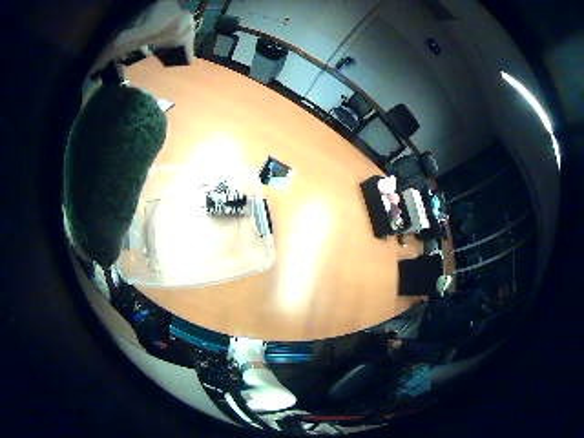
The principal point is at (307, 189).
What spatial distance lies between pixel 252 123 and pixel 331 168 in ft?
1.737

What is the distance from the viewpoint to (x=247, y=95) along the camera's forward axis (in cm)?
74.3

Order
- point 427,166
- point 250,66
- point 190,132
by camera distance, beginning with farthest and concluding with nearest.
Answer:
1. point 250,66
2. point 427,166
3. point 190,132

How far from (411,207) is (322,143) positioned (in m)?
0.828

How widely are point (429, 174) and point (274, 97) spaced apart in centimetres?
184.4

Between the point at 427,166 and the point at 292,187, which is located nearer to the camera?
the point at 292,187

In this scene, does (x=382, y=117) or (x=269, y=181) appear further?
(x=382, y=117)

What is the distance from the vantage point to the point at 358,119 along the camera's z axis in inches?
89.66

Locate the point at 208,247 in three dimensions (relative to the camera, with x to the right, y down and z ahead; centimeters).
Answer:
(-31.8, 19.2, 34.6)

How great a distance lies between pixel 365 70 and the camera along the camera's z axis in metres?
1.720

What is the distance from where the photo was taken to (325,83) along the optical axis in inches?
80.44

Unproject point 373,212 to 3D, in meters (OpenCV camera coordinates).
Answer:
(0.402, 0.165, 0.809)

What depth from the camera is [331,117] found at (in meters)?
2.387

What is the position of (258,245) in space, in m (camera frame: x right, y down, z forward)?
(-0.148, 0.170, 0.360)

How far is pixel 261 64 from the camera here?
68.54 inches

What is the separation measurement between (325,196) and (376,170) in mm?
731

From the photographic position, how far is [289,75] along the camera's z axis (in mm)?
2088

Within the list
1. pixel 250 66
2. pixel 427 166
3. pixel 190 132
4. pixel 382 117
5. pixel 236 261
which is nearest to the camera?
pixel 236 261

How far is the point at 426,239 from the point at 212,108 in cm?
196.1

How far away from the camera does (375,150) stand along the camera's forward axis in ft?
4.618

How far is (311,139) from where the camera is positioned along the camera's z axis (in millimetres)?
861

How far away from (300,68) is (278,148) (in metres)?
2.269

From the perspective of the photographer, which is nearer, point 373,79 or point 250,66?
point 373,79
